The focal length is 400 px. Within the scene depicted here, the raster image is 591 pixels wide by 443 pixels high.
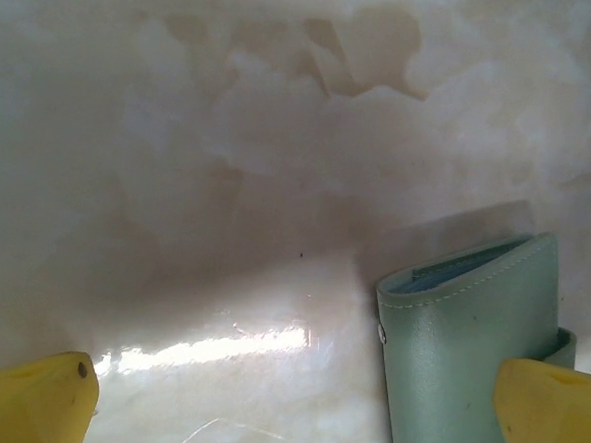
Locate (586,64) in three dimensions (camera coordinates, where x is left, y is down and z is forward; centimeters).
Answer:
(-11.4, -6.1, 15.8)

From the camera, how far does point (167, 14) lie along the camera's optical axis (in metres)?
0.096

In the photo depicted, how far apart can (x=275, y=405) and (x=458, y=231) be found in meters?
0.088

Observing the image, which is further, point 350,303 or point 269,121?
point 350,303

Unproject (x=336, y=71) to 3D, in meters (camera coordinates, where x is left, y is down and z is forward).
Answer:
(-0.012, -0.043, 0.116)

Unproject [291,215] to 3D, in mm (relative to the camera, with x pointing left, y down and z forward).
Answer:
(1, -2, 118)

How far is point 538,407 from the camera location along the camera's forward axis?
0.258 feet

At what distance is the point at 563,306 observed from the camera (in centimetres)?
18.0

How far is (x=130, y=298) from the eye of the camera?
0.104m

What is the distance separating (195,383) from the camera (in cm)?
11.5

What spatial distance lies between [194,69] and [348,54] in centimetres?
4.5

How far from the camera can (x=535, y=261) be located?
0.136 metres

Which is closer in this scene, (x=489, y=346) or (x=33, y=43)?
(x=33, y=43)

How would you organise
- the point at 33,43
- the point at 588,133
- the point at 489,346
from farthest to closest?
the point at 588,133
the point at 489,346
the point at 33,43

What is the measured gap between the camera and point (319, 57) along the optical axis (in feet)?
0.372

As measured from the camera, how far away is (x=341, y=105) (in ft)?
0.389

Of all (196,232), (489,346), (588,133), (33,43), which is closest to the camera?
(33,43)

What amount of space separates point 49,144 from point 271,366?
87 millimetres

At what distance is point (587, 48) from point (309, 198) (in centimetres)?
13.0

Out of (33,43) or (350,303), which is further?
(350,303)

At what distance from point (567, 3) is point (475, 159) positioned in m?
0.068

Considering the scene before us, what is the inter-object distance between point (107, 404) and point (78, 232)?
0.048 m

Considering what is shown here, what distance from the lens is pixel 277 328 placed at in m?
0.123
